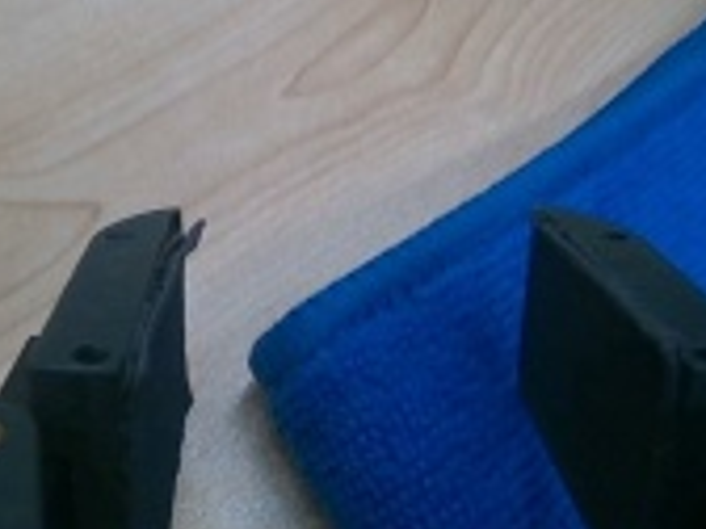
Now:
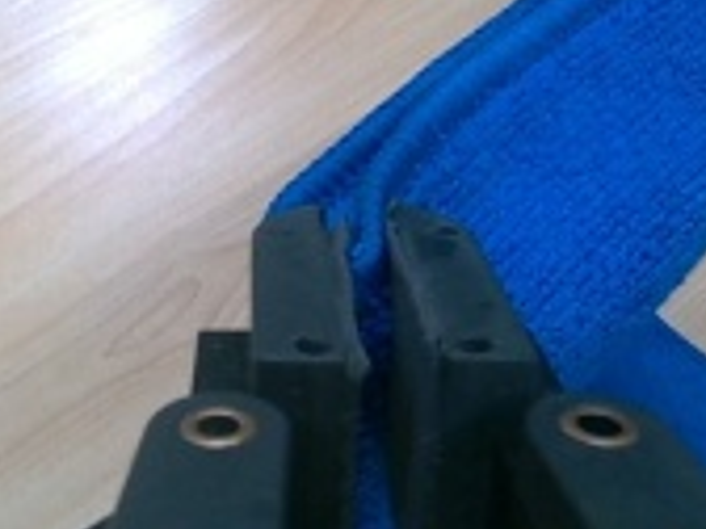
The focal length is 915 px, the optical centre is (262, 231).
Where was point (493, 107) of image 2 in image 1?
moved
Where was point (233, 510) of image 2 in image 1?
on the gripper
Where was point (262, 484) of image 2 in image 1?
on the gripper
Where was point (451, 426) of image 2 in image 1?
on the gripper
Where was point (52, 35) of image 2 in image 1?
out of view
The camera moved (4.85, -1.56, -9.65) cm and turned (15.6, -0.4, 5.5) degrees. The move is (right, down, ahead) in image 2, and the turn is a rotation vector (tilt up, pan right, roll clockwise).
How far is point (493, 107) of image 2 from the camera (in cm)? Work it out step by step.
In image 1: it moved, so can't triangulate
Depth by eye ≈ 12.4 cm
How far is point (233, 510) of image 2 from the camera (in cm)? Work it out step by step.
In image 1: it moves with the camera, so can't triangulate
Depth by eye ≈ 5.8 cm
